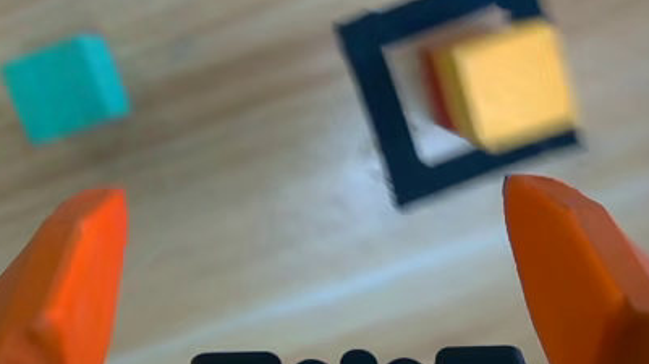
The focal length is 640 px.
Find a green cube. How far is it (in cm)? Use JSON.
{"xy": [63, 89], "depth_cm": 28.7}
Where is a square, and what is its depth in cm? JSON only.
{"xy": [376, 83], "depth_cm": 32.5}
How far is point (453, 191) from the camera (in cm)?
33.4
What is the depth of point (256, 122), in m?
0.329
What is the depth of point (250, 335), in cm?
35.0
